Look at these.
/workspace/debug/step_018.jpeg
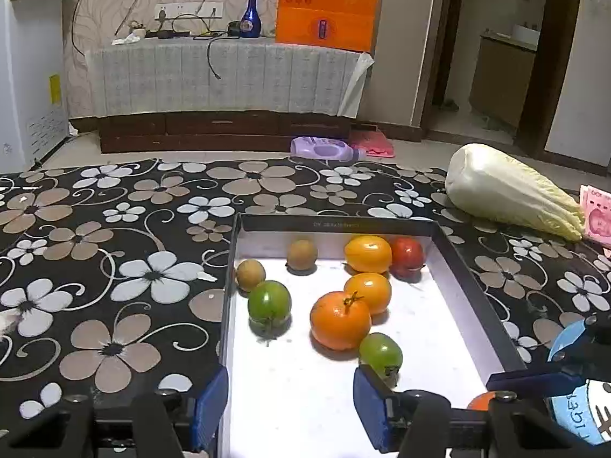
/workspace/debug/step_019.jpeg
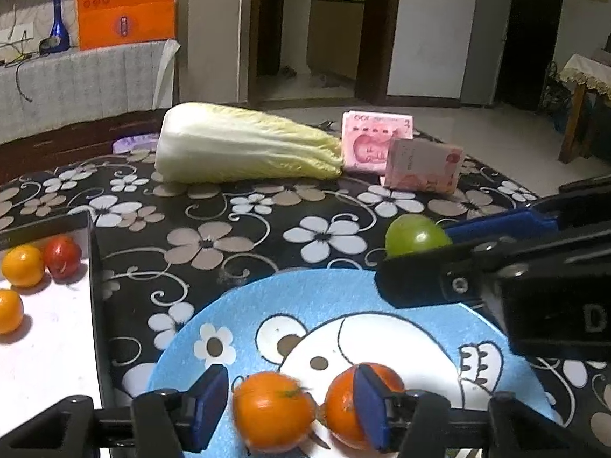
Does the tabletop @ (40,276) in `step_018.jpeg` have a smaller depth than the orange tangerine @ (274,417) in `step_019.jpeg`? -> nope
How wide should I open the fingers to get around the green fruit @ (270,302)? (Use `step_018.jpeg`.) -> about 29 millimeters
